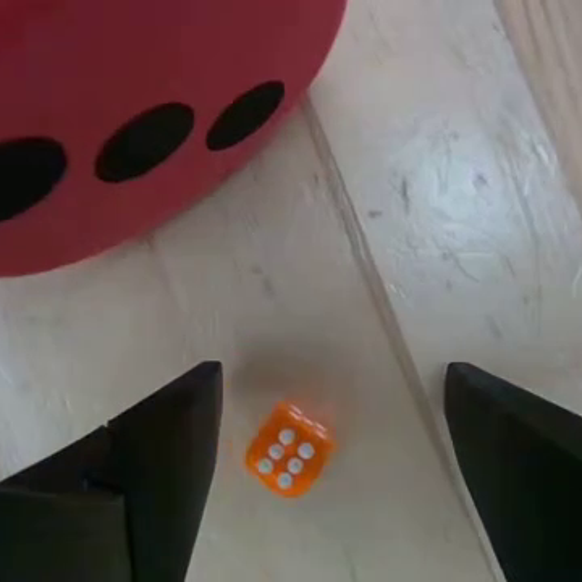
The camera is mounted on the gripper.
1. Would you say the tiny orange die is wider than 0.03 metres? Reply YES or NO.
NO
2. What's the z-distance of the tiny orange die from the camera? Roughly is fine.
0.11 metres
